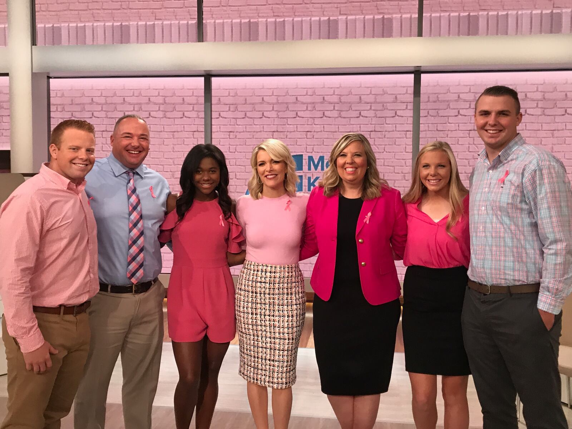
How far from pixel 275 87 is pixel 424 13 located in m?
1.84

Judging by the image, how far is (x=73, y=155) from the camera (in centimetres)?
214

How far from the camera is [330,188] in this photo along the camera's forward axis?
102 inches

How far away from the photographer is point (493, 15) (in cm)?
545

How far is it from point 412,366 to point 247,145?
4182 mm

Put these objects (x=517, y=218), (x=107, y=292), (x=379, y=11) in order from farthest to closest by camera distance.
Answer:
(x=379, y=11), (x=107, y=292), (x=517, y=218)

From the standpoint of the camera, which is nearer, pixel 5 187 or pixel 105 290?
pixel 105 290

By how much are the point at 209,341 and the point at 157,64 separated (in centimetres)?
406

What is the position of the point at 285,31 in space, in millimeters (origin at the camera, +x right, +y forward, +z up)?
(-6, 5809, 2084)

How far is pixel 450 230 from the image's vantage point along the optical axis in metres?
2.36

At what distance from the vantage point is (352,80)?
233 inches

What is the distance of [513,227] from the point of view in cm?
212

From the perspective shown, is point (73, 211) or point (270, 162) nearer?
point (73, 211)

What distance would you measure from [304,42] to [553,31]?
266cm

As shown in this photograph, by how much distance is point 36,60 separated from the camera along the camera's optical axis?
5930 millimetres

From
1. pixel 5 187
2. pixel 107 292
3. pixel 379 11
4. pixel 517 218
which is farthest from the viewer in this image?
pixel 379 11

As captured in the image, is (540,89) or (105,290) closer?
(105,290)

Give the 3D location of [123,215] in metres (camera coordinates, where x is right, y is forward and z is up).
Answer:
(-0.80, 2.51, 0.00)

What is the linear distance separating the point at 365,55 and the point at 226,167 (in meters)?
3.29

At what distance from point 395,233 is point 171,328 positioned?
1.24m

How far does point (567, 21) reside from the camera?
5.39 meters

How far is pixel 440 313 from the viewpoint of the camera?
2412mm

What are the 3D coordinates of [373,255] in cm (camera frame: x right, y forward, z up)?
(42, 246, -20)
